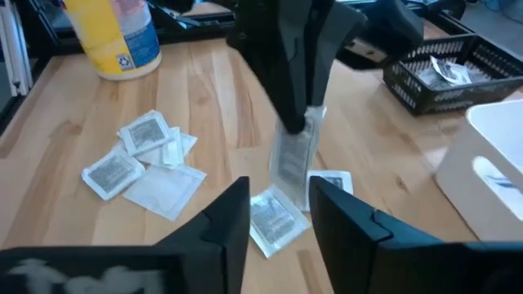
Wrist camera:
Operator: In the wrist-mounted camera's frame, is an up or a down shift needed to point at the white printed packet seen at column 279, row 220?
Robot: down
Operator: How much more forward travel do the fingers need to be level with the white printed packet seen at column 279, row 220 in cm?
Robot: 11.2
